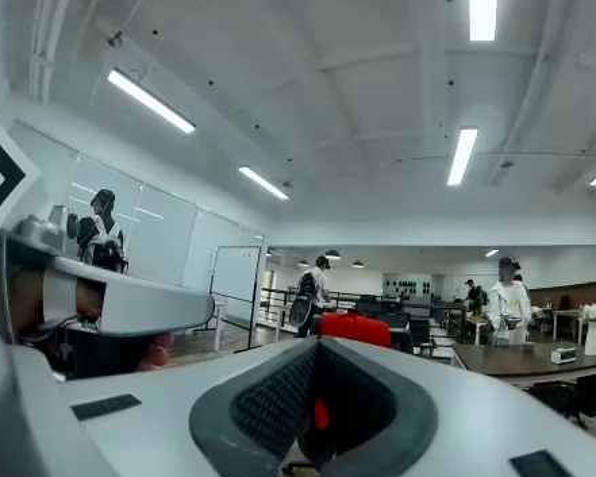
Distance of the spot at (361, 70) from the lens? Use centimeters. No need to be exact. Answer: 208
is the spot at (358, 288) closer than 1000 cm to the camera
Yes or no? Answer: yes
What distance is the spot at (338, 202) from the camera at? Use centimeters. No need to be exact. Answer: 493
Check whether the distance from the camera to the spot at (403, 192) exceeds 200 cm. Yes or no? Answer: yes
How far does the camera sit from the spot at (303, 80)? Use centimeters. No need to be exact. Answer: 239
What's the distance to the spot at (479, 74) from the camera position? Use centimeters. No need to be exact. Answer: 148
